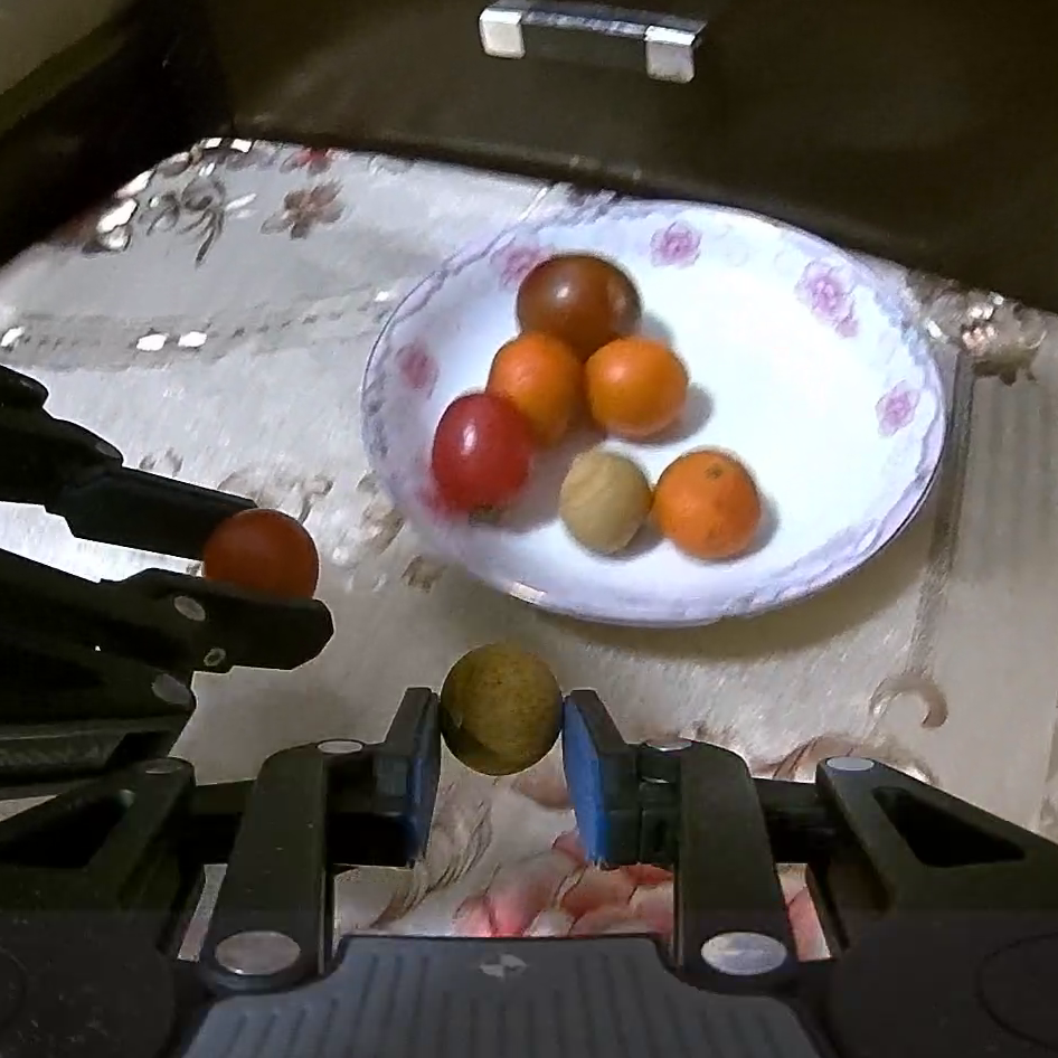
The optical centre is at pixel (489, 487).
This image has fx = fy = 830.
where is the metal handle relative to the camera? answer as x, y, z in cm, using x forward, y left, z up. (27.9, -3.6, 18.1)
